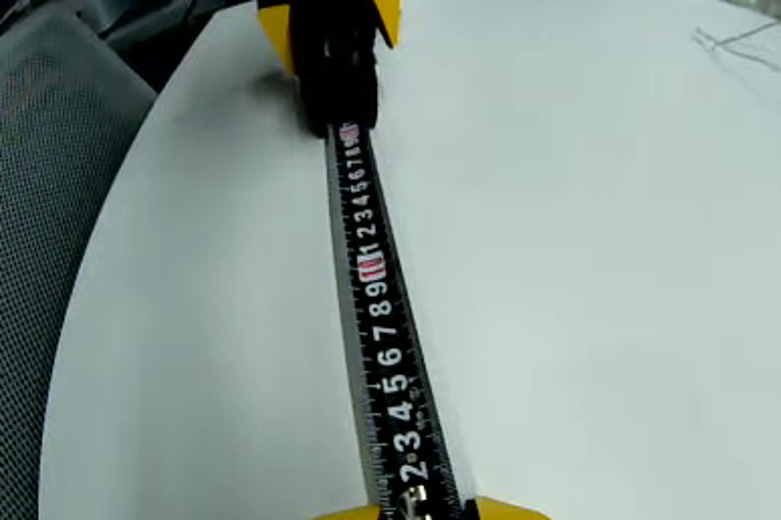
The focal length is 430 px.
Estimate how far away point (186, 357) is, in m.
0.155
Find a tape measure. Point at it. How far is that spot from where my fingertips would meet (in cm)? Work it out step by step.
Where the fingertips would meet: pixel (442, 487), depth ≈ 12.5 cm
Tape measure: pixel (412, 476), depth ≈ 11.9 cm
Ahead = object depth - fingertip depth = 11.9 - 12.5 = -0.6 cm
Right of the fingertips ≈ -0.9 cm
Down from the fingertips ≈ -0.7 cm
Distance = √(ahead² + right² + down²) = √((-0.6)² + (-0.9)² + (-0.7)²) = 1.3 cm
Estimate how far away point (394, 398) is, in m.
0.137
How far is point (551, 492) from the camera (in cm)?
12.5
